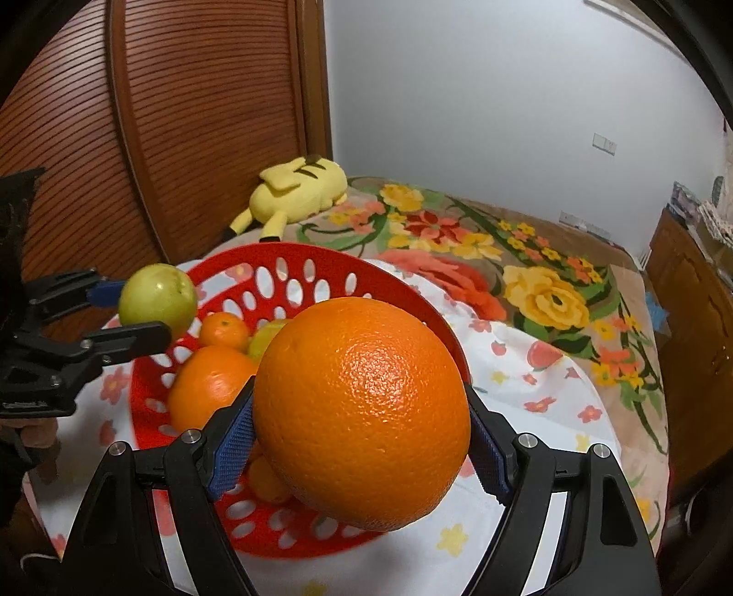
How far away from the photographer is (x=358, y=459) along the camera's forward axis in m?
0.065

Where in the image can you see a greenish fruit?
(266, 339)

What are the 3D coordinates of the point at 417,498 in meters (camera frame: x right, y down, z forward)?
(0.017, 0.057, 0.067)

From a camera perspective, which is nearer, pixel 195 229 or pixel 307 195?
pixel 195 229

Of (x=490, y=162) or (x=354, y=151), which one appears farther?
(x=354, y=151)

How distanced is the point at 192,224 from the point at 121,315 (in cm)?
79.3

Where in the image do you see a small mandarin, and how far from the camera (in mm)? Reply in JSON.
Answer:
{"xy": [225, 330], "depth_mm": 207}

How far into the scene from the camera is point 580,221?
1418 mm

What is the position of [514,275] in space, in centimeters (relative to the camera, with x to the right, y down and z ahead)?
(48.7, -8.8, 79.0)

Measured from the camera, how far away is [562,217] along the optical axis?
1481mm

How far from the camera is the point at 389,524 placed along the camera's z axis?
0.068m

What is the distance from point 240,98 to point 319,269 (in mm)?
866

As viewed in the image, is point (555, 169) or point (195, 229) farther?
point (555, 169)

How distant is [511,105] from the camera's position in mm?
1211

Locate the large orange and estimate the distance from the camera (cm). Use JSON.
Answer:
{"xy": [362, 413], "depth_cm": 6.9}

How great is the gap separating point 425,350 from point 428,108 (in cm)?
196.8

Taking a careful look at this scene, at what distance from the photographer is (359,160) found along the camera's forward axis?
202.3 cm

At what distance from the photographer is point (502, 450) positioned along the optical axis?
0.217 feet

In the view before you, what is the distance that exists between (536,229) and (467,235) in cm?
34.6

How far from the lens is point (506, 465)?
0.062 metres
